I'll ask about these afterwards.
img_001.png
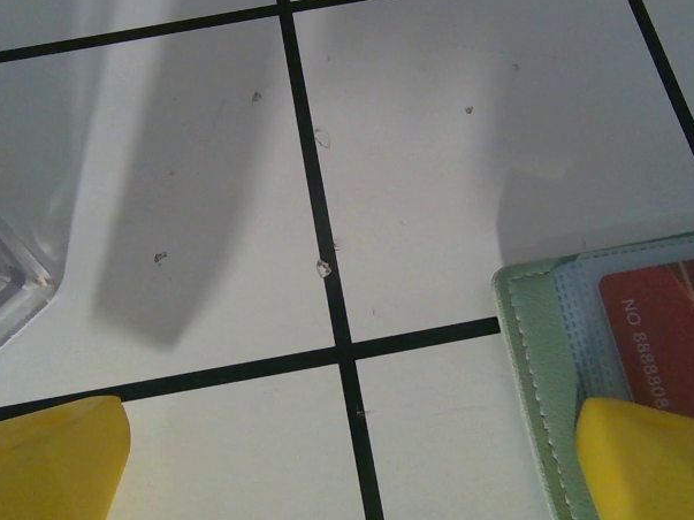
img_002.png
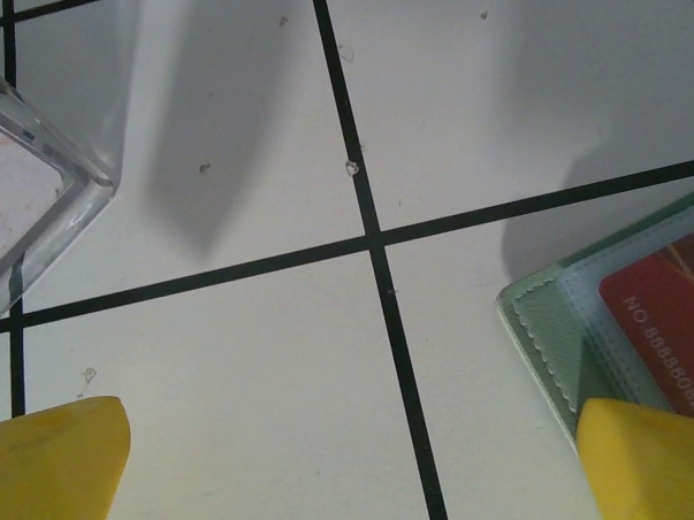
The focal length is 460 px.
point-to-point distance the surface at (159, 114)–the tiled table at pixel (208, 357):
2.8 inches
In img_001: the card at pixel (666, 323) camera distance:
3.8 inches
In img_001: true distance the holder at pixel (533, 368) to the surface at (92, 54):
5.7 inches
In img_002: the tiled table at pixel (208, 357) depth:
4.5 inches
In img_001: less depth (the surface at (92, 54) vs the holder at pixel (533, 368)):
the holder at pixel (533, 368)
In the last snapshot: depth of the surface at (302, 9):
5.3 inches
